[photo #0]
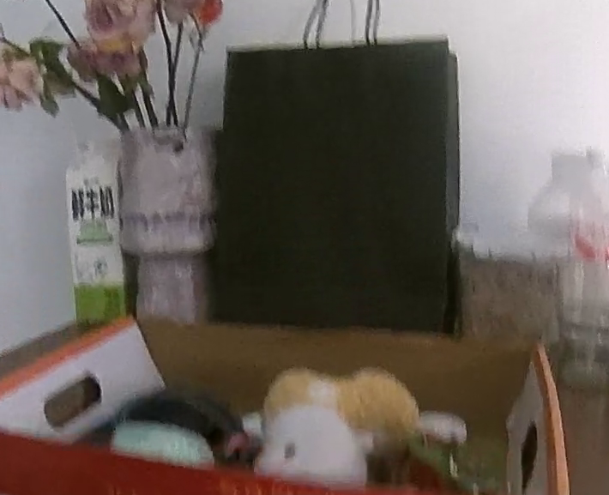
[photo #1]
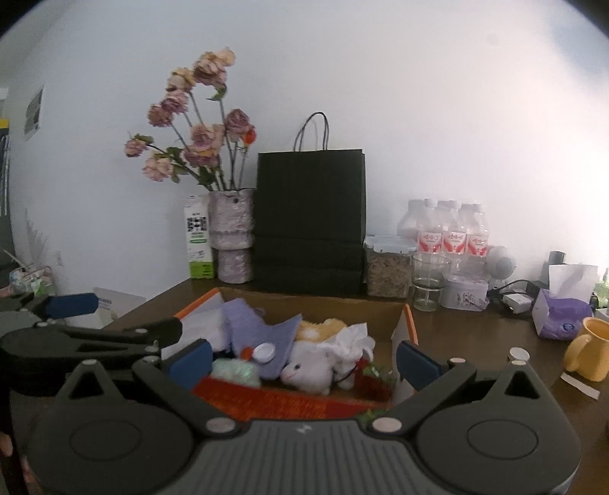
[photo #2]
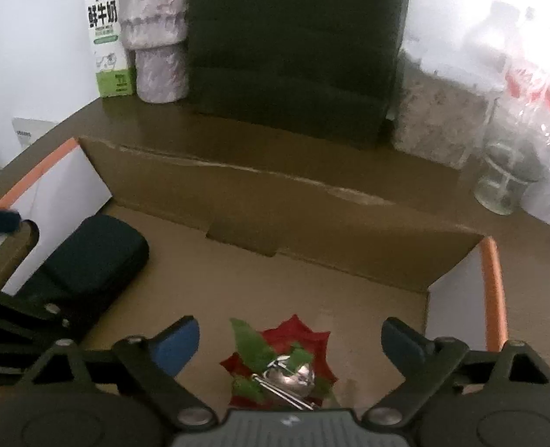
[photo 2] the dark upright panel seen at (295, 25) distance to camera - 30.1 centimeters
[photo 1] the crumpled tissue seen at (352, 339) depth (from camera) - 35.8 centimeters
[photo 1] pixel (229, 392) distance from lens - 26.2 centimeters
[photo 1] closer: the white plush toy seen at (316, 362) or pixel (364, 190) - the white plush toy seen at (316, 362)
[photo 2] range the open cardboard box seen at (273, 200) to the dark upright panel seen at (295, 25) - 21.7 centimeters
